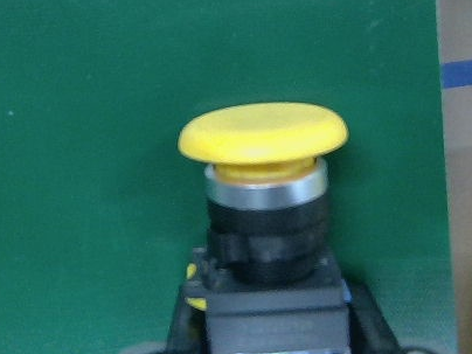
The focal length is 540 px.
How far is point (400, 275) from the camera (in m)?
0.15
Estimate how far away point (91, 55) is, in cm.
13.8
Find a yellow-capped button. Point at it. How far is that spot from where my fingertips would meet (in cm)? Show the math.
Where the fingertips would meet: at (272, 316), depth: about 16.0 cm
Yellow-capped button: at (262, 140), depth: about 11.8 cm
Ahead = object depth - fingertip depth = 11.8 - 16.0 = -4.2 cm
Right of the fingertips: about -0.5 cm
Down from the fingertips: about -5.3 cm
Total distance = sqrt(ahead^2 + right^2 + down^2) = sqrt((-4.2)^2 + (-0.5)^2 + (-5.3)^2) = 6.8 cm
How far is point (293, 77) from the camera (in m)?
0.14
